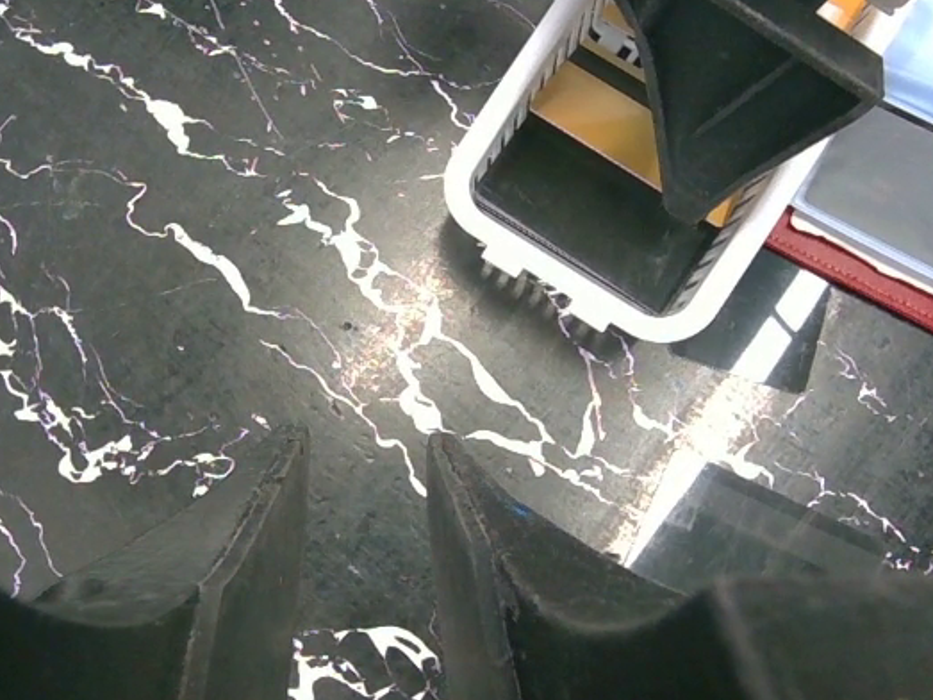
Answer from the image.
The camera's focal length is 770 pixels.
> To keep clear of the dark VIP card near (926, 204), which way should the gripper head, right or left, from the camera's view?
Left
> If the dark VIP card near (926, 204) were pushed to the left in the image, would it end up nearer the photo's centre?
Yes
